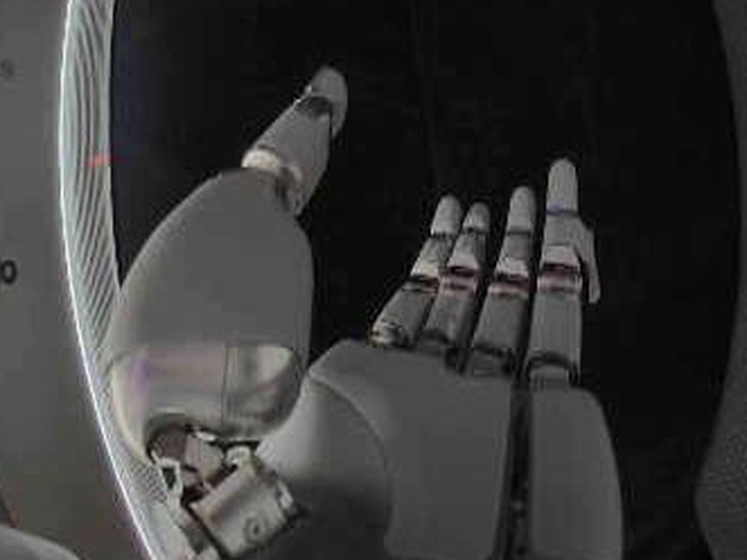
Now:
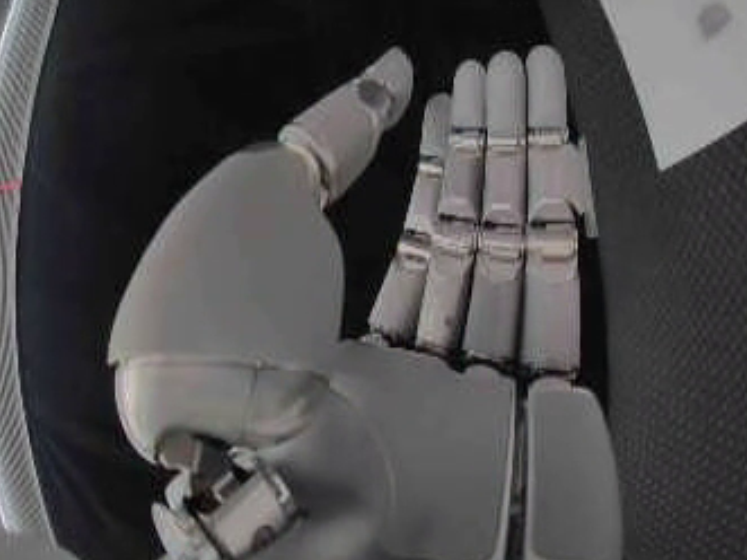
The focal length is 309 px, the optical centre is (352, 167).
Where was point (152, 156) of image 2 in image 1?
[238, 105]
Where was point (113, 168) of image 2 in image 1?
[199, 122]
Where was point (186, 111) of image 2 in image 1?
[268, 52]
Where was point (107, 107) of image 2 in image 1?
[184, 63]
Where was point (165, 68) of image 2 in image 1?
[239, 11]
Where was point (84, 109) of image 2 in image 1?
[161, 70]
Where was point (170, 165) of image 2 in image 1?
[258, 111]
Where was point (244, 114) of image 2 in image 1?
[332, 45]
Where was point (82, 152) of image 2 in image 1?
[165, 112]
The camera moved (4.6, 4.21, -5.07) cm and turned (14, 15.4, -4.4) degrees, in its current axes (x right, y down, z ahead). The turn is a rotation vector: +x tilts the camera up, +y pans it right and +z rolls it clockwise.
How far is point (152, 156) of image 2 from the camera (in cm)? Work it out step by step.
In image 1: (238, 105)
Lens distortion: too large to triangulate
Depth by eye: about 75.2 cm
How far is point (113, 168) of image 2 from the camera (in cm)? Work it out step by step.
In image 1: (199, 122)
Lens distortion: too large to triangulate
Depth by eye: about 76.9 cm
